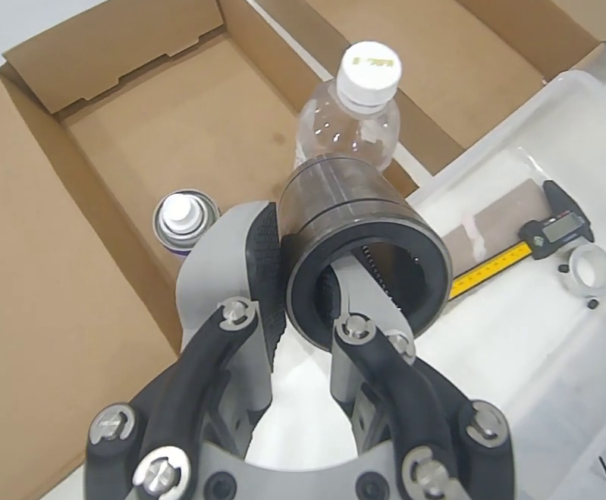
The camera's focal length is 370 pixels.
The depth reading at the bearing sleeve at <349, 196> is 12.6 centimeters.
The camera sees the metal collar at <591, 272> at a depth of 34.6 centimeters.
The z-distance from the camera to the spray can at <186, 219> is 22.0 centimeters.
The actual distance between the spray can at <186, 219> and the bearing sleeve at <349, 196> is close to 12.8 centimeters.
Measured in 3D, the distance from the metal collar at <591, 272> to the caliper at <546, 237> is 6.3 centimeters.
